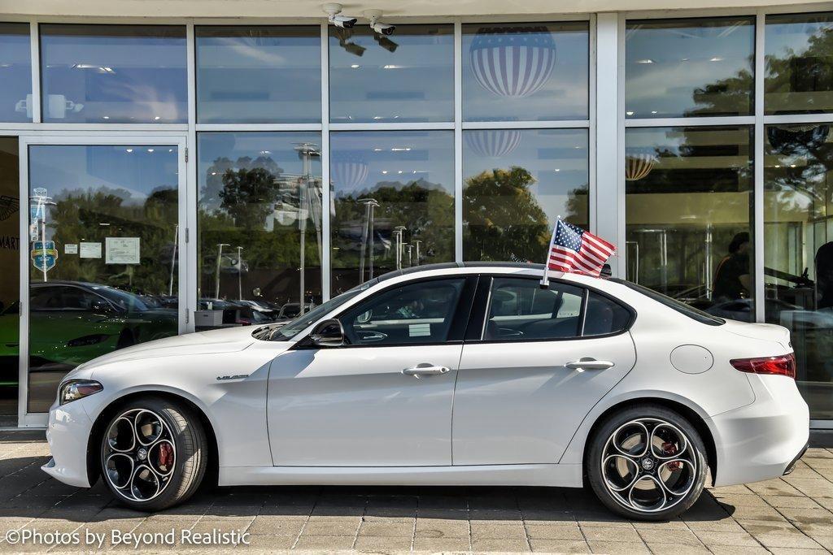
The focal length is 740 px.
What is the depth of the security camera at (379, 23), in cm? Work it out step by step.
Edge pixels: (367, 10), (390, 35)
Real size ≈ 34.4 cm
Apparent size = √((390 - 367)² + (35 - 10)²) = 34 px
Distance from the camera = focal length × real size / apparent size = 740 × 34.4 / 34 = 748.7 cm
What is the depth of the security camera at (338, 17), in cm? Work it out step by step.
Edge pixels: (323, 8), (357, 20)
Real size ≈ 36.7 cm
Apparent size = √((357 - 323)² + (20 - 8)²) = 36 px
Distance from the camera = focal length × real size / apparent size = 740 × 36.7 / 36 = 754.4 cm
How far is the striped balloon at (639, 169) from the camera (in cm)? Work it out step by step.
Edge pixels: (625, 163), (656, 163)
Real size ≈ 32.4 cm
Apparent size = 656 - 625 = 31 px
Distance from the camera = focal length × real size / apparent size = 740 × 32.4 / 31 = 773.4 cm
